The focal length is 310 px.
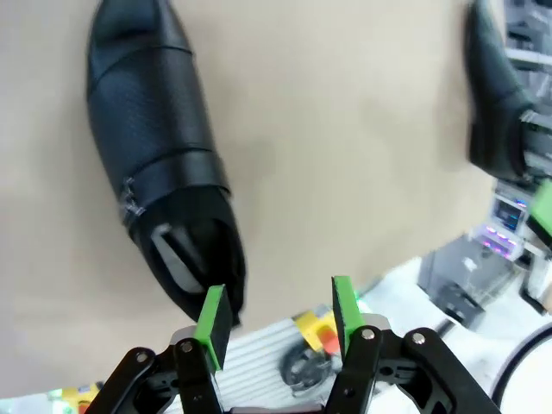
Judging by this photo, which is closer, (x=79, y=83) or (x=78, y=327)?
(x=79, y=83)

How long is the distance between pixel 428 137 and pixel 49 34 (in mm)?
436

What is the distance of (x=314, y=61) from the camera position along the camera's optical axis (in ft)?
0.900

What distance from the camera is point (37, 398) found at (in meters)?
0.399

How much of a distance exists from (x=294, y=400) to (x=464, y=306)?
2227mm

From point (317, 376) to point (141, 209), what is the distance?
2.214 ft

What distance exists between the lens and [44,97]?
0.187m

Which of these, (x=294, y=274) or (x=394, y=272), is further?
(x=394, y=272)

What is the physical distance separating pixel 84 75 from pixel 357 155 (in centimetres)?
28.4

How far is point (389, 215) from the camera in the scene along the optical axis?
402mm

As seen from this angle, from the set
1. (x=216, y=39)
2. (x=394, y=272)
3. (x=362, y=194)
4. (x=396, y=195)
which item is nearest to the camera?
(x=216, y=39)

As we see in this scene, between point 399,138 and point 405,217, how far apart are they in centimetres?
12.1

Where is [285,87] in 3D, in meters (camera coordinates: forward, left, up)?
(0.274, -0.006, 0.115)

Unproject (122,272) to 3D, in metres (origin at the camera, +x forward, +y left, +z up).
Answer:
(0.277, 0.153, -0.058)

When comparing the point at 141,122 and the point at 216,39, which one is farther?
the point at 216,39

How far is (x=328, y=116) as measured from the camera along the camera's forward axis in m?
0.305

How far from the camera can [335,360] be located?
0.697m

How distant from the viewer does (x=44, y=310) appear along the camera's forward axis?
25.2 cm

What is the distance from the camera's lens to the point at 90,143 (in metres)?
0.220

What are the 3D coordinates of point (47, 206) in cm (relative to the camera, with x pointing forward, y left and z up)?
(22.1, 20.1, 0.5)

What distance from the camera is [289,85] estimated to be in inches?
10.81

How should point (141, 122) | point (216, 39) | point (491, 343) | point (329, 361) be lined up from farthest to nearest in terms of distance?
point (329, 361), point (491, 343), point (216, 39), point (141, 122)

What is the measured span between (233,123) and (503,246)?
263.8cm
